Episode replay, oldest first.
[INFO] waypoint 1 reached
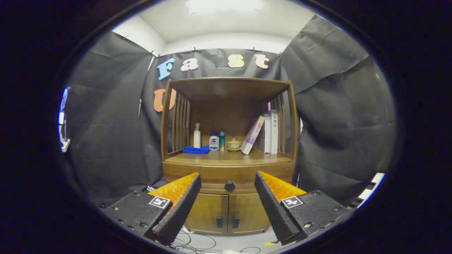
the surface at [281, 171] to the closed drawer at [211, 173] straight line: 31 cm
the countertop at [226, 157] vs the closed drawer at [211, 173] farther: the countertop
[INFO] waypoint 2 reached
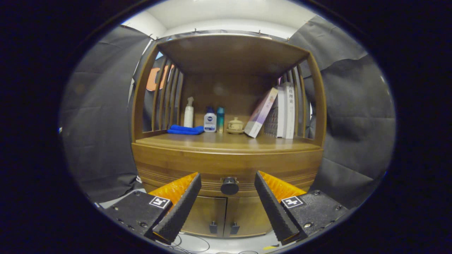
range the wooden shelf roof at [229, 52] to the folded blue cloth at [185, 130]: 42 cm
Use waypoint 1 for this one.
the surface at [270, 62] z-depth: 125 cm
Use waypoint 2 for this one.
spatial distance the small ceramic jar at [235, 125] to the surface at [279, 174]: 36 cm
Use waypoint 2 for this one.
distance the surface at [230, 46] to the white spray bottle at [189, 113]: 42 cm
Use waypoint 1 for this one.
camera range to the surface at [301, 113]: 98 cm
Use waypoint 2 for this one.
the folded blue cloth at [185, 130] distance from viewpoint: 48 cm
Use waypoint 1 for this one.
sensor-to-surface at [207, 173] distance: 42 cm
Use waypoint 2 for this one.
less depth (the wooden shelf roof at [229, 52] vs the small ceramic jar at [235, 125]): the wooden shelf roof
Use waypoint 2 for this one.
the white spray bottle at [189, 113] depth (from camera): 57 cm
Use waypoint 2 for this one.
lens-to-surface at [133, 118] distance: 24 cm
